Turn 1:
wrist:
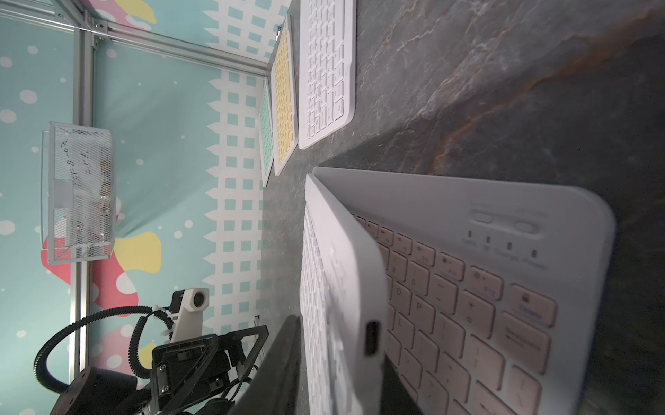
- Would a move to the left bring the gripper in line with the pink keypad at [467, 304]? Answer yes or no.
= No
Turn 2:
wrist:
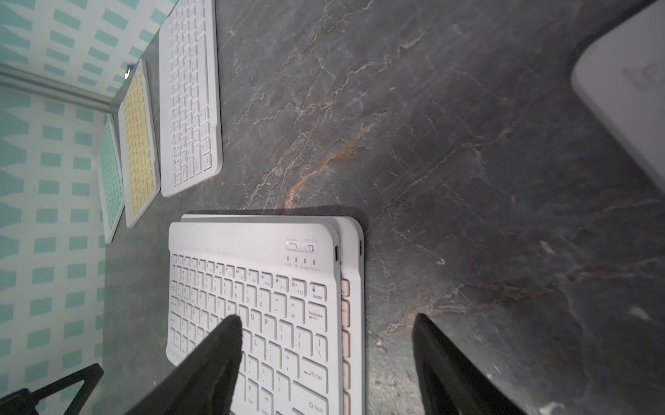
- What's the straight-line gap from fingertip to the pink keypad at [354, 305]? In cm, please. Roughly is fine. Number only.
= 5
